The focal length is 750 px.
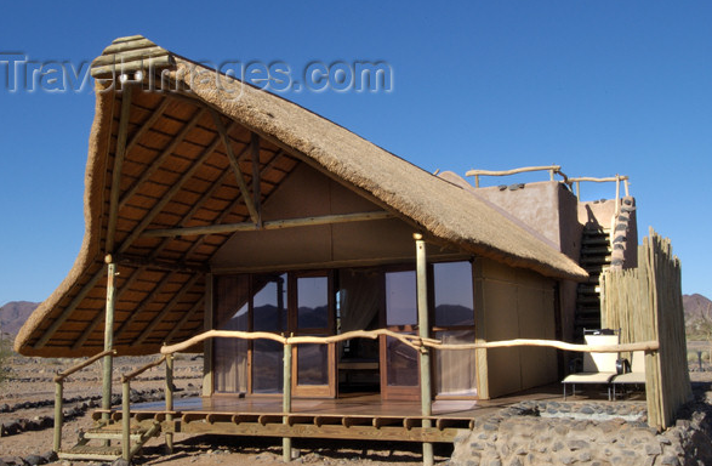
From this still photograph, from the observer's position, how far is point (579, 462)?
6.63 metres

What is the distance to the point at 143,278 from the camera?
1071 cm

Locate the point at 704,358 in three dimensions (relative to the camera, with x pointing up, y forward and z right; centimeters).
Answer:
(-450, 2700, 1247)

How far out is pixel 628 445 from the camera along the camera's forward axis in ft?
21.4

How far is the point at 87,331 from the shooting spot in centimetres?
1080

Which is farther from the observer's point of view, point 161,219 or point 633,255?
point 633,255

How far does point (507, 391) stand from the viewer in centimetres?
1005

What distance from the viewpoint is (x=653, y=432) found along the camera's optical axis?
21.4ft

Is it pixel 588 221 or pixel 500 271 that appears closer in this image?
pixel 500 271

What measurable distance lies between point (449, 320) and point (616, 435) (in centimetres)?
325

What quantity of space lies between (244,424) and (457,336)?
114 inches

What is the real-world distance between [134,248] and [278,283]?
2066 mm

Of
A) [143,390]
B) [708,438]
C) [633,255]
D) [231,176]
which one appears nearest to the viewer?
[708,438]

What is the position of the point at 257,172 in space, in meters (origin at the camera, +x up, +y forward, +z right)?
(0.70, 8.71, -1.14)

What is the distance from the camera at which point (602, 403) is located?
27.9 feet

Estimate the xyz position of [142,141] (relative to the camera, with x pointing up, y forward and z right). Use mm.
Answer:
(1051, 8583, -2450)

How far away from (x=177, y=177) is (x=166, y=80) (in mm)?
1990

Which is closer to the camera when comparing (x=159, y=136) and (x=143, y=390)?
(x=159, y=136)

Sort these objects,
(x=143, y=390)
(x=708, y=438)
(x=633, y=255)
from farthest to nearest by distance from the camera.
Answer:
(x=143, y=390)
(x=633, y=255)
(x=708, y=438)

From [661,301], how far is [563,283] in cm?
558

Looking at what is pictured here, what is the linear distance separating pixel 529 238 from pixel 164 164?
246 inches

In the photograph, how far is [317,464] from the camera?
8.00 meters

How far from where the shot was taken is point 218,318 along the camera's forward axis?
36.6ft
